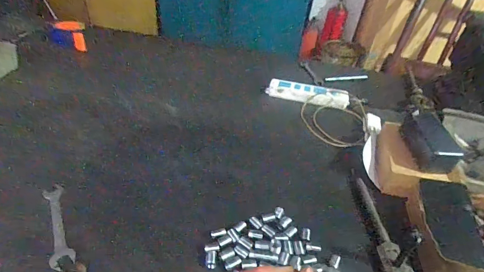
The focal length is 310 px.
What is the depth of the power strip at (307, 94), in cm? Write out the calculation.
Opposite edges: (267, 87), (349, 100)
Real span ≈ 22.2 cm
Span in pixels = √((349 - 267)² + (100 - 87)²) = 83 px
Distance from the camera = focal length · real span / span in pixels = 310 · 22.2 / 83 = 82.9 cm
